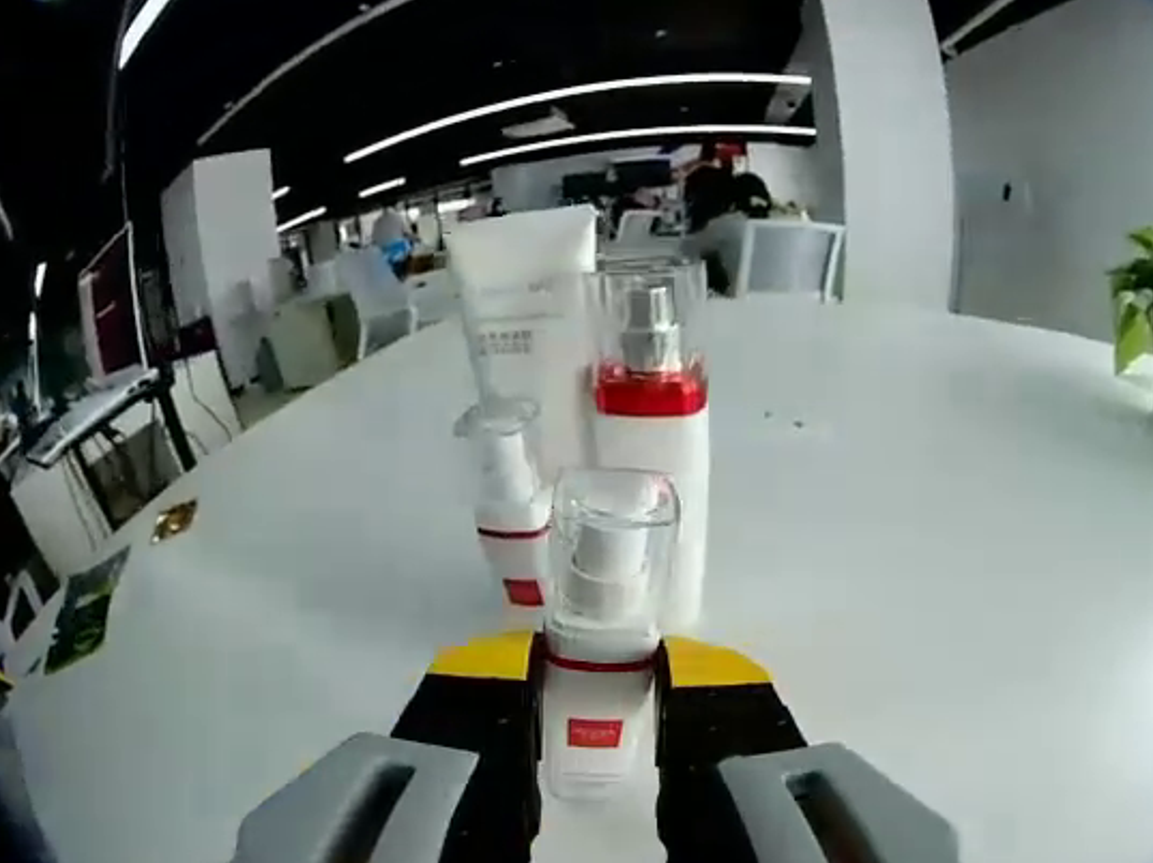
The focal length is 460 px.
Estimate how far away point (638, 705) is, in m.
0.101
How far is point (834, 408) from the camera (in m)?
0.397
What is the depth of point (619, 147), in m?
5.109
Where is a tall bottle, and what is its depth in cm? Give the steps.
Location: (649, 426)
Edges: (593, 445), (709, 445)
Span in the image = 709 - 593 = 116 px
Real span ~ 3.9 cm
Distance from the camera = focal length * real span / span in the image = 460 * 3.9 / 116 = 15.5 cm
